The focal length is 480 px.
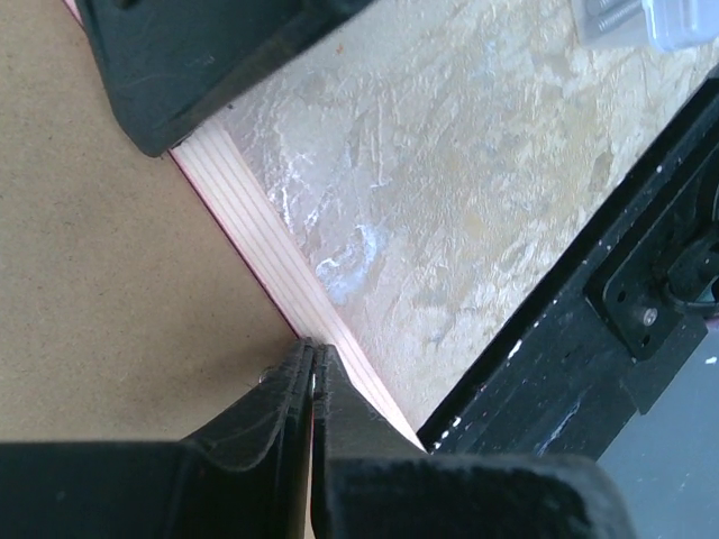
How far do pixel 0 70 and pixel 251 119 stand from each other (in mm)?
60

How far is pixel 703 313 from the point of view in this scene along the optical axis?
27.5cm

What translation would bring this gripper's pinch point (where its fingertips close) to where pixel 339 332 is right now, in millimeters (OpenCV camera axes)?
(7, -4, 15)

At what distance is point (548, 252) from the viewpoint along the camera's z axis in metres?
0.215

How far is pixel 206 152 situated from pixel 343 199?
51mm

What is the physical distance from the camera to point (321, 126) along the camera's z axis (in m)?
0.151

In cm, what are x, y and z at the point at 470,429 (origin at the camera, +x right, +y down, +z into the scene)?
(5.1, 7.4, 22.5)

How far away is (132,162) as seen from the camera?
121 millimetres

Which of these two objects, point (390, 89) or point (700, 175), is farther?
point (700, 175)

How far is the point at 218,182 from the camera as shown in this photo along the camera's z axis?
12.9 centimetres

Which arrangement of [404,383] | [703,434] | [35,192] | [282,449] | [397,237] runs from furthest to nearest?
[703,434], [404,383], [397,237], [35,192], [282,449]

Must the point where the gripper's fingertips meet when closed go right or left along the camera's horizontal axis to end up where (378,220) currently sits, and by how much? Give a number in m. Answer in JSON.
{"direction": "right", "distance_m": 0.020}

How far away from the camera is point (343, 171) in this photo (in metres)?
0.158

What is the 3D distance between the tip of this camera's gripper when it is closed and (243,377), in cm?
2.6

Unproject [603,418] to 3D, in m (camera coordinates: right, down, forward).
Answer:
(0.135, 0.083, 0.270)

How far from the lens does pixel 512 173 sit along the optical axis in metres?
0.192

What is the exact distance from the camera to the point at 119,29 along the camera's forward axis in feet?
0.280

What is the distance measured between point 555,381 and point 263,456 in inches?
8.35

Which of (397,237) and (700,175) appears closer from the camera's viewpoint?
(397,237)

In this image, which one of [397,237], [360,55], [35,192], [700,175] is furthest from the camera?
[700,175]

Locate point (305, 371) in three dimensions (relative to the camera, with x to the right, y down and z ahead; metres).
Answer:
(-0.014, 0.025, 0.119)

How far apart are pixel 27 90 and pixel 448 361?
0.169 m

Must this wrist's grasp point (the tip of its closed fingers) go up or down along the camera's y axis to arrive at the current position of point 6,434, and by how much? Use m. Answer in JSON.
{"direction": "down", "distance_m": 0.018}

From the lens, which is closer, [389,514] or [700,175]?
[389,514]

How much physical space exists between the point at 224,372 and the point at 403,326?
72 mm

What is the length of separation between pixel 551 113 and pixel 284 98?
0.363ft

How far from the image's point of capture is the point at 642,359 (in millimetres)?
266
